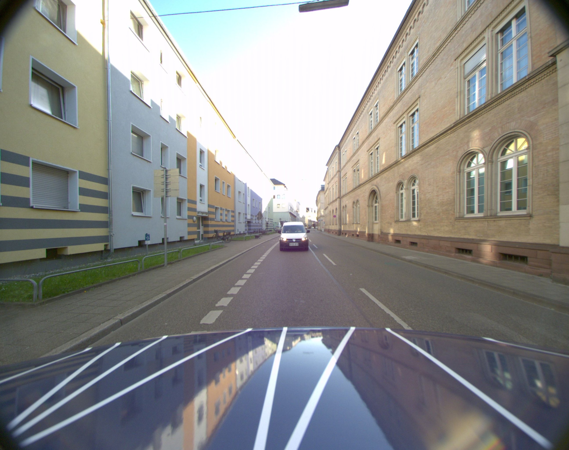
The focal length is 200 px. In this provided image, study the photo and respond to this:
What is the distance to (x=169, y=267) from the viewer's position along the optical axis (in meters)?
7.51

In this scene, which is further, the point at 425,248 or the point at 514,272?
the point at 425,248

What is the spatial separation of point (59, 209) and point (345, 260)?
10745mm

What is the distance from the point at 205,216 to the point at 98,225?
29.7ft

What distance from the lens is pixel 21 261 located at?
17.2 ft

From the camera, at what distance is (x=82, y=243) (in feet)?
22.5

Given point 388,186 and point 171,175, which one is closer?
point 171,175

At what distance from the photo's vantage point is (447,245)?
9.16 meters

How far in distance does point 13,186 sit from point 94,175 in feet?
7.62

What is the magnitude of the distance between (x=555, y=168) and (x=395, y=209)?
872cm

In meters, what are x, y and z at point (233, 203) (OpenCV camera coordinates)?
(-6.14, -2.76, 23.32)

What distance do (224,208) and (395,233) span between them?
15.7 metres

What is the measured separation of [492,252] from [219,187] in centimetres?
1906

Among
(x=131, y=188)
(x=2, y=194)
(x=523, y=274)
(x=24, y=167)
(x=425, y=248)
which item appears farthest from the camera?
(x=425, y=248)

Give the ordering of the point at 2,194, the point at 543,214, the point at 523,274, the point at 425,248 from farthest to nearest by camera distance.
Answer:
the point at 425,248 → the point at 523,274 → the point at 543,214 → the point at 2,194

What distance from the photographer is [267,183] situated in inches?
1779

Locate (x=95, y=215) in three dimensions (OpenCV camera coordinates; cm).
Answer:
(-697, -42, 734)

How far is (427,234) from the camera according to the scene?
422 inches

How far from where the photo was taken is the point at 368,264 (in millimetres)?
8962

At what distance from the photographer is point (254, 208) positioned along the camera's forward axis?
108 ft

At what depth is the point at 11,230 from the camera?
5072 millimetres

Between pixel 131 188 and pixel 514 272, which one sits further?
pixel 131 188

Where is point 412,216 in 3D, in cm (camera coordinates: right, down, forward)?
(793, -67, 1249)
